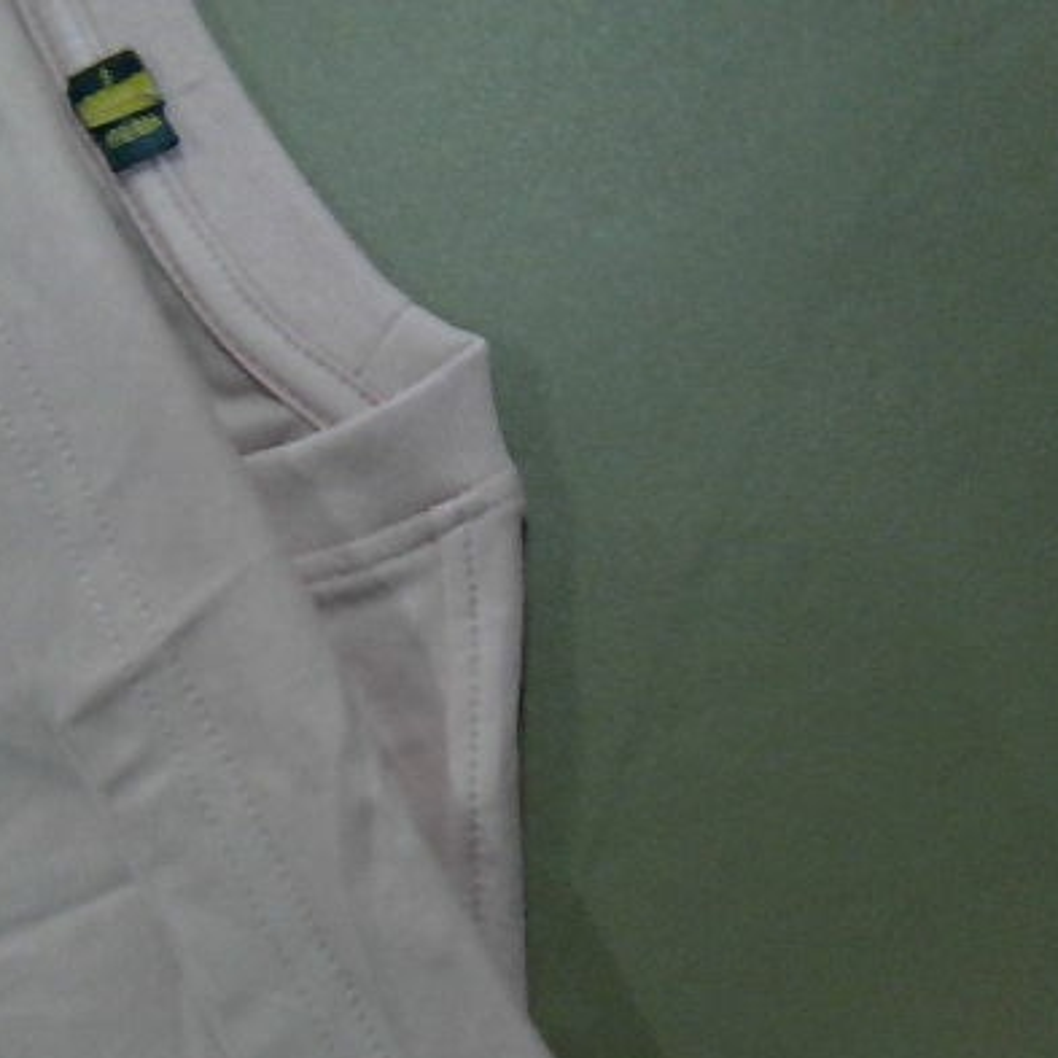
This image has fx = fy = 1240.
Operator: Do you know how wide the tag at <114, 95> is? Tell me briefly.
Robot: My estimate is 12 mm.
